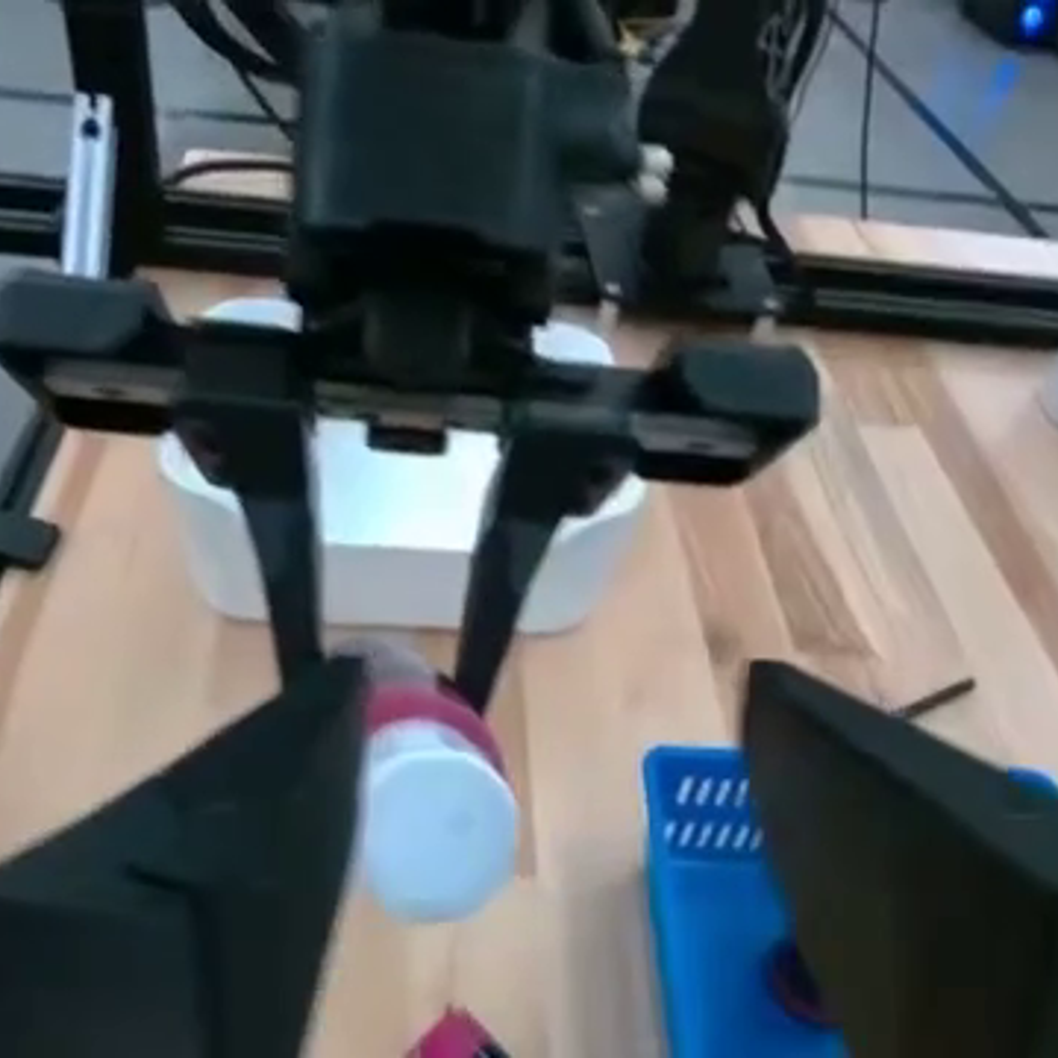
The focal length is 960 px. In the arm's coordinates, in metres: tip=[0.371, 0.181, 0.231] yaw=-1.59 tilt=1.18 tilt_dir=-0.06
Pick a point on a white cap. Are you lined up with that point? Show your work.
White cap: at (439, 797)
Spot straight below the gripper: (507, 897)
Gap right in the image ≈ -0.011 m
Gap up in the image ≈ 0.010 m
Image right, in the arm's axes = (cos(yaw), sin(yaw)) = (cos(-1.59), sin(-1.59)) = (-0.019, -1.000)
Image up, in the arm's axes = (-sin(yaw), cos(yaw)) = (1.000, -0.019)
Move = gap right × image right + gap up × image up = -0.011 × (-0.019, -1.000) + 0.010 × (1.000, -0.019) = (0.010, 0.011) m
Goal = tip + move = (0.371, 0.181) + (0.010, 0.011) = (0.381, 0.192) m
Length of the move = √(0.010² + 0.011²) = 0.015 m
Lined up (within 0.02 m)? 0.015 < 0.02, so yes
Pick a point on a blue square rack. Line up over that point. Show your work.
Blue square rack: at (718, 909)
Spot straight below the gripper: (507, 897)
Gap right in the image ≈ 0.106 m
Gap up in the image ≈ 0.098 m
Image right, in the arm's axes = (cos(yaw), sin(yaw)) = (cos(-1.59), sin(-1.59)) = (-0.019, -1.000)
Image up, in the arm's axes = (-sin(yaw), cos(yaw)) = (1.000, -0.019)
Move = gap right × image right + gap up × image up = 0.106 × (-0.019, -1.000) + 0.098 × (1.000, -0.019) = (0.096, -0.108) m
Goal = tip + move = (0.371, 0.181) + (0.096, -0.108) = (0.467, 0.073) m
Length of the move = √(0.096² + (-0.108)²) = 0.144 m
Lined up already (within 0.02 m)? 0.144 ≥ 0.02, so no
